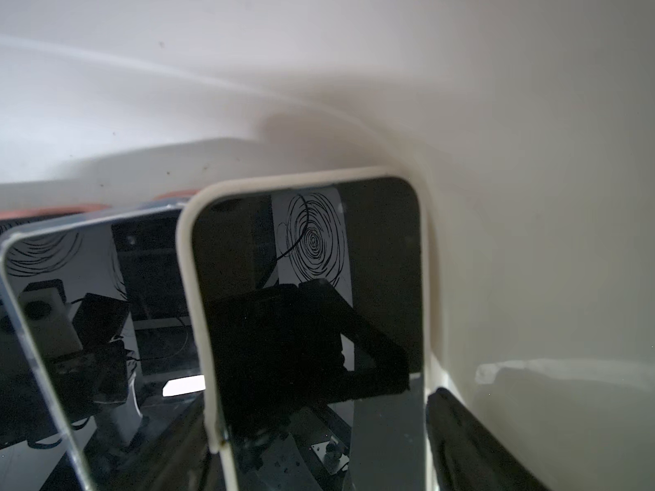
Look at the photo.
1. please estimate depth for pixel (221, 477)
Pixel (221, 477) has a depth from the camera of 9.1 centimetres.
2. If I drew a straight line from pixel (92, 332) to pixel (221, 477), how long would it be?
The distance of pixel (92, 332) from pixel (221, 477) is about 6.3 centimetres.
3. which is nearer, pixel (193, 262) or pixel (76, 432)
Depth-wise, of pixel (193, 262) and pixel (76, 432), the nearer is pixel (193, 262).
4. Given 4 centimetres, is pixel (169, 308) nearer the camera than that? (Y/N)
N
